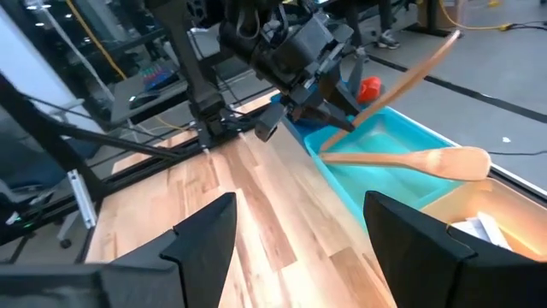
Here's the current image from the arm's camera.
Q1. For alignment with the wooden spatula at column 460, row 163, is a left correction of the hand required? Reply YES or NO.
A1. NO

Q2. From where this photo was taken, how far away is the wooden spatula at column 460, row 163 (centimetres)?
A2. about 37.8 cm

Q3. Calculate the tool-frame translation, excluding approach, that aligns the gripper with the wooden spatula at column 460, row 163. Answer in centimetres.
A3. right 23.8 cm / down 8.8 cm

